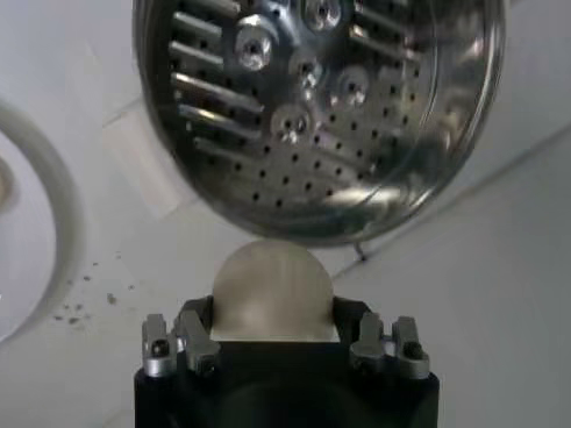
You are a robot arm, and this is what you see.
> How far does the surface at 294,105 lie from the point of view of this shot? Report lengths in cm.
Approx. 35.7 cm
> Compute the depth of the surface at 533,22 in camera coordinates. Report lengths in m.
Approx. 0.598 m
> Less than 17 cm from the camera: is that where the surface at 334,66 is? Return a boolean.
False
